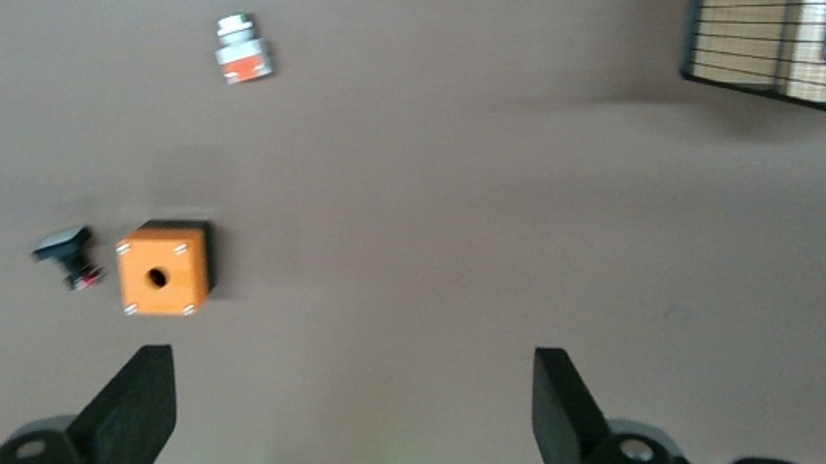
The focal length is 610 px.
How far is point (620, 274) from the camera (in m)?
0.63
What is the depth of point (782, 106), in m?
0.59
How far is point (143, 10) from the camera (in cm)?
59.7
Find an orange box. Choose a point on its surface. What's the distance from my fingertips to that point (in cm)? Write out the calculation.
Where the fingertips would meet: pixel (353, 381), depth ≈ 16.4 cm
Orange box: pixel (164, 258), depth ≈ 58.9 cm
Ahead = object depth − fingertip depth = 58.9 − 16.4 = 42.5 cm
Right of the fingertips ≈ -21.0 cm
Down from the fingertips ≈ 4.2 cm
Total distance = √(ahead² + right² + down²) = √(42.5² + (-21.0)² + 4.2²) = 47.6 cm
